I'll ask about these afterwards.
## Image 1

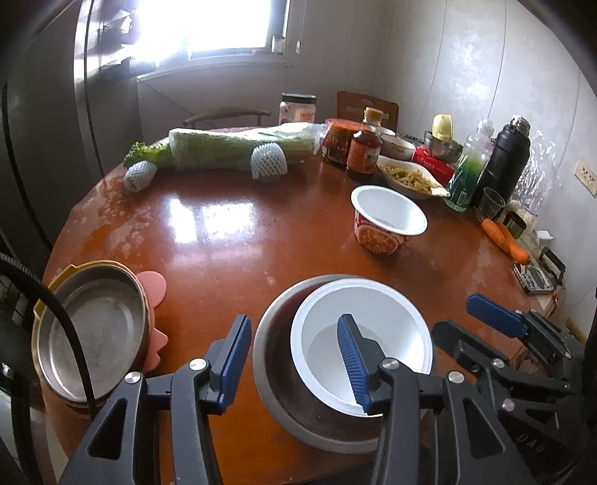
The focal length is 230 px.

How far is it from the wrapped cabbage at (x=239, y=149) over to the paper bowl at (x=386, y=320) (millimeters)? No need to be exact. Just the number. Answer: 359
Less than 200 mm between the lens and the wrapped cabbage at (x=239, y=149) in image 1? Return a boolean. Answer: false
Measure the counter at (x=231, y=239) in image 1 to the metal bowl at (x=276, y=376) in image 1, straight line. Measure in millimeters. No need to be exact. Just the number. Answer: 190
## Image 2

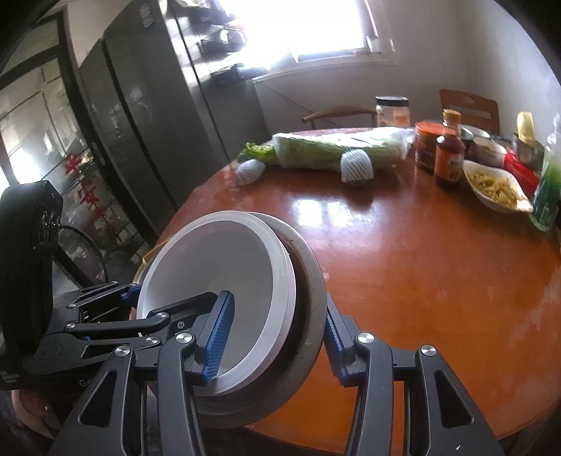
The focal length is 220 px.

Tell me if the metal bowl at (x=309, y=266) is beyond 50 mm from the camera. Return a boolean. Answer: true
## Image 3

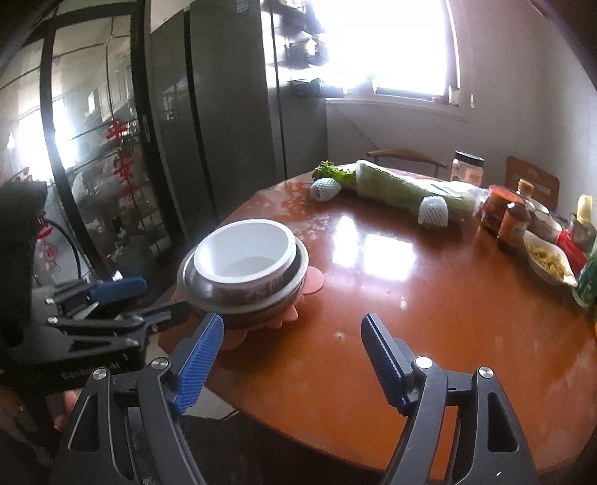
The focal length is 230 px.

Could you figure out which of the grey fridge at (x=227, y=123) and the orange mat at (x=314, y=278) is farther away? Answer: grey fridge
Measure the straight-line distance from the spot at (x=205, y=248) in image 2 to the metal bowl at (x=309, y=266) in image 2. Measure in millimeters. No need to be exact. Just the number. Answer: 77
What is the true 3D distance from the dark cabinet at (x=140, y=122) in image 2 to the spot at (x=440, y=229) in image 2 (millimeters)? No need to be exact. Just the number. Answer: 1332
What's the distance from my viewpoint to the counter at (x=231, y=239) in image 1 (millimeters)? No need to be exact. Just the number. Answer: 282
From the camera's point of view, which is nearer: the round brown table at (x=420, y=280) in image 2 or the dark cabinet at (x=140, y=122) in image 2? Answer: round brown table
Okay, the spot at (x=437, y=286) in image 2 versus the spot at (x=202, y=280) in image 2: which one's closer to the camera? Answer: spot at (x=202, y=280) in image 2
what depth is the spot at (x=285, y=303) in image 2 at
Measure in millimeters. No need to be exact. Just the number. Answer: 88
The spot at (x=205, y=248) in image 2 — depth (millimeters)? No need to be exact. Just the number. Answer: 146
